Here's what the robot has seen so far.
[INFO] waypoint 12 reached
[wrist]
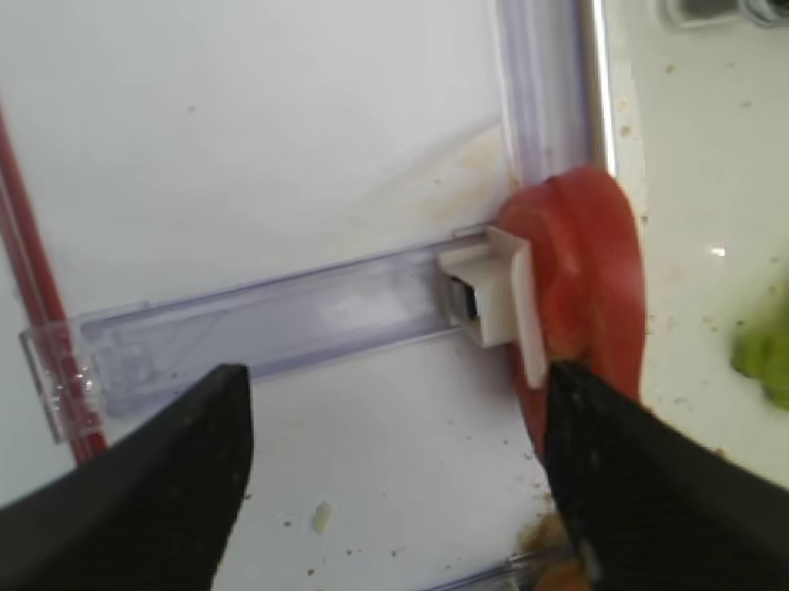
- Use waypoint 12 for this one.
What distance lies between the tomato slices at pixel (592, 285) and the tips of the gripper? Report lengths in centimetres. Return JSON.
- {"value_cm": 6.6}
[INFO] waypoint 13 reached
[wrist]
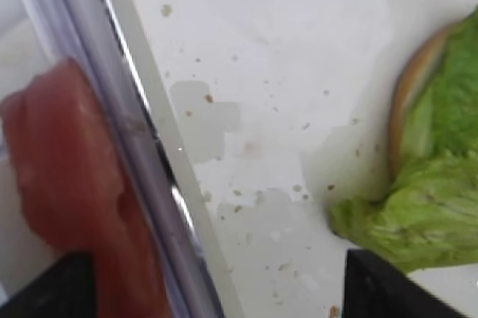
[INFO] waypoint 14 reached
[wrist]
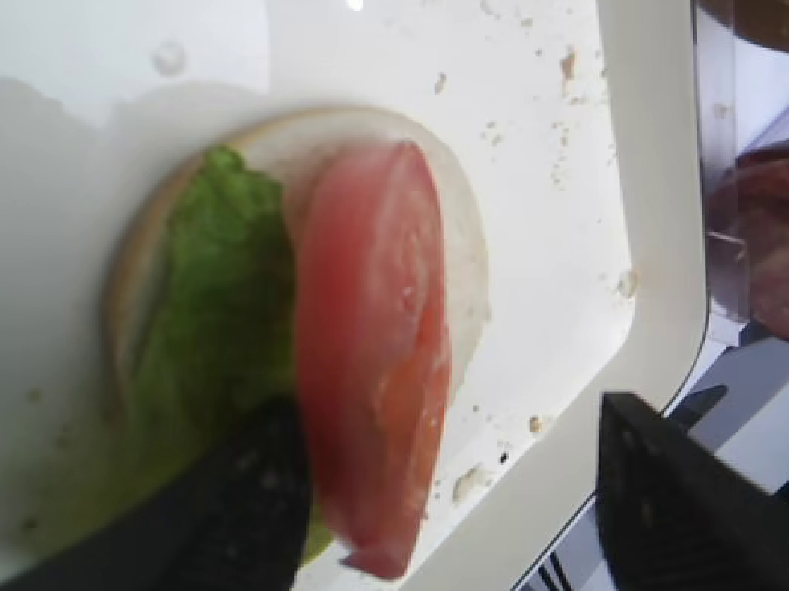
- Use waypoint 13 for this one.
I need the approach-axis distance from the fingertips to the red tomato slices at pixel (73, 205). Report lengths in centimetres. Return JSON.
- {"value_cm": 0.7}
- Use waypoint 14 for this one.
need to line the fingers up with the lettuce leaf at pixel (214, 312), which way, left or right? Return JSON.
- {"value": "left"}
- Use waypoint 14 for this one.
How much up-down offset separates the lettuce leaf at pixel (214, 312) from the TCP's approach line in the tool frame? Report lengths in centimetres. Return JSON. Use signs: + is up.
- {"up_cm": 1.7}
